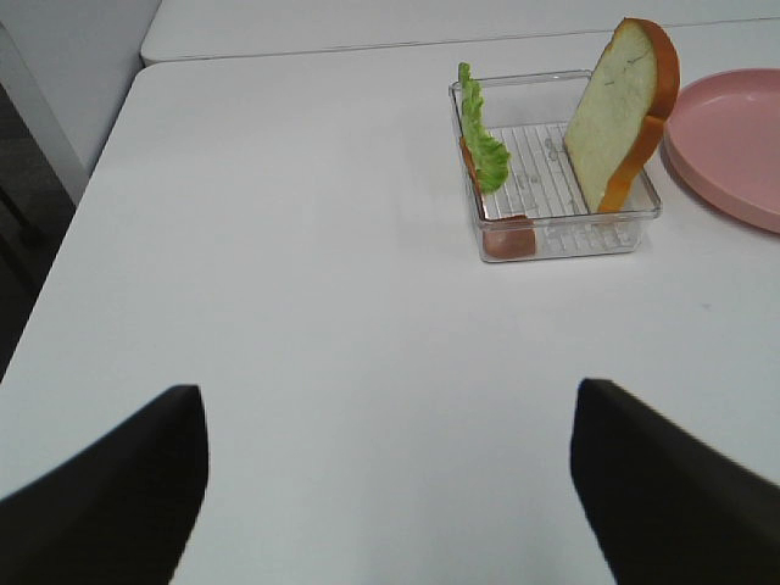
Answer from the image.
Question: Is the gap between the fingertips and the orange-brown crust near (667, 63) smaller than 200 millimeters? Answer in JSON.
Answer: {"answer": false}

